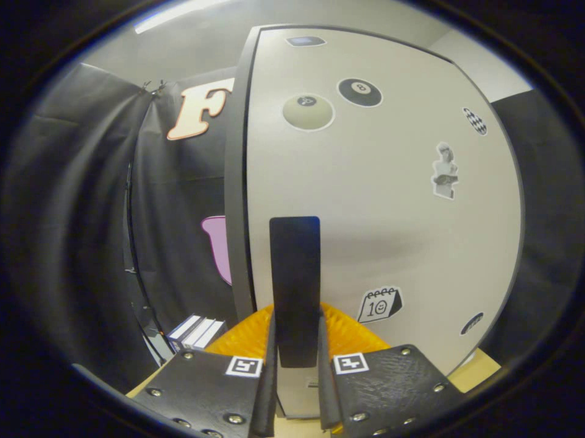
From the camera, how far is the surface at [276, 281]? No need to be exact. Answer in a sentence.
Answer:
The distance between the camera and the surface at [276, 281] comes out to 121mm.
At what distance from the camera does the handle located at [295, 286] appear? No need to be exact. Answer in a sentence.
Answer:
The distance from the camera to the handle located at [295, 286] is 121mm.
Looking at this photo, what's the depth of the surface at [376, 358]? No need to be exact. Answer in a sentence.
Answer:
From the viewpoint of this photo, the surface at [376, 358] is 58mm away.
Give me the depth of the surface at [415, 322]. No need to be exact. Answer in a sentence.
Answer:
Along the camera's viewing axis, the surface at [415, 322] is 153mm out.
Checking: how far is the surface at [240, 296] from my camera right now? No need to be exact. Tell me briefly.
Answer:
The surface at [240, 296] is at a depth of 139mm.
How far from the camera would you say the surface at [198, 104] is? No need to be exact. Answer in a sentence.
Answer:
Along the camera's viewing axis, the surface at [198, 104] is 584mm out.
